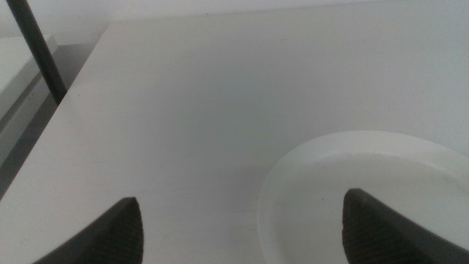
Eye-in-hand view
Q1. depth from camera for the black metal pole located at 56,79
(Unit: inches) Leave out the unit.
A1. 15.9

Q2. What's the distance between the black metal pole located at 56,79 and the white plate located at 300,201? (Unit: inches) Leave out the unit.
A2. 12.8

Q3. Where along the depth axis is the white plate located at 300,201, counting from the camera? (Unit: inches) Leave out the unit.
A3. 10.5

